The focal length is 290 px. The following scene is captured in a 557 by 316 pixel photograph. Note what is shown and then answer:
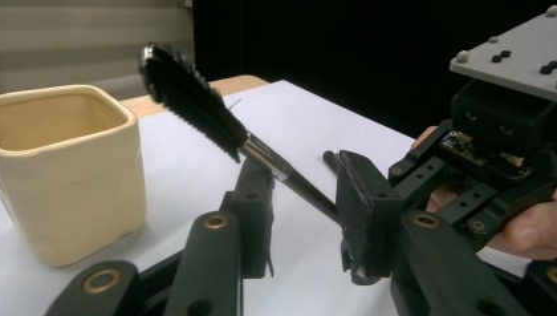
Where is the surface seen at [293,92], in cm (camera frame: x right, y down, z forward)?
(3.2, -13.6, 59.6)

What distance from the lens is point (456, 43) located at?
0.734 m

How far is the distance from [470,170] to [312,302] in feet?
0.498

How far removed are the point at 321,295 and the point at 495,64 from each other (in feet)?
0.659

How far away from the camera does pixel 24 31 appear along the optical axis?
3.526 feet

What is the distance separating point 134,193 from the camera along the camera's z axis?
0.739ft

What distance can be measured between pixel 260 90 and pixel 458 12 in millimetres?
546

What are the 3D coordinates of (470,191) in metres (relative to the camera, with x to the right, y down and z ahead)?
(0.109, 0.019, 0.162)

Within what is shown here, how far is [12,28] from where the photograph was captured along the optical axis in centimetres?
104.8

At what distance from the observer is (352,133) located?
49.2cm

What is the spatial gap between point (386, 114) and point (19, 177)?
92.3cm

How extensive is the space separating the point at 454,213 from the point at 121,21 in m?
1.586

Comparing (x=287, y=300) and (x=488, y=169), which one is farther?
(x=287, y=300)

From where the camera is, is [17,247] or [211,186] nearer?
[17,247]

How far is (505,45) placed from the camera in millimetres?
158

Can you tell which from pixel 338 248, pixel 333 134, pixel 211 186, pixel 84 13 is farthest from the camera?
pixel 84 13

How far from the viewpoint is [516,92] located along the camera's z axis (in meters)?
0.149

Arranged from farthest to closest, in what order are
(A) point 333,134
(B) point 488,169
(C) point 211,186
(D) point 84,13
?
(D) point 84,13
(A) point 333,134
(C) point 211,186
(B) point 488,169

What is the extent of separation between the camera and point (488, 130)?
6.38 inches

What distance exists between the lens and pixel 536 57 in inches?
5.74

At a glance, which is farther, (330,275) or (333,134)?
(333,134)

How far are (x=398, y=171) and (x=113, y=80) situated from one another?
5.530 feet

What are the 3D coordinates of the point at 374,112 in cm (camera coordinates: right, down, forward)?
(32.0, -15.2, 95.5)
